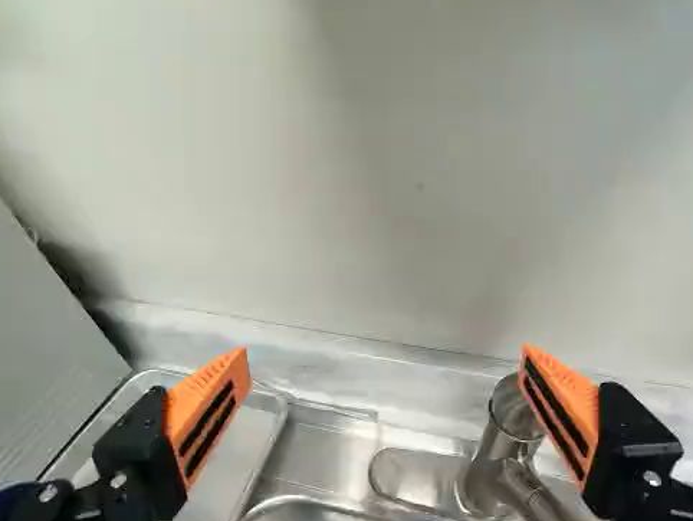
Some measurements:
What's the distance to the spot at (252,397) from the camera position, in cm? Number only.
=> 46.0
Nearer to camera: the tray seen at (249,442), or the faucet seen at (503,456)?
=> faucet
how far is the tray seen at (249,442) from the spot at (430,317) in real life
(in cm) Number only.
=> 27.0
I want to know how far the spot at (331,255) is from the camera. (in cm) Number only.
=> 36.0
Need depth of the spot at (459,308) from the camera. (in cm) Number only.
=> 35.1
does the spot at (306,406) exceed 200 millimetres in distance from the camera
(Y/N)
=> Y
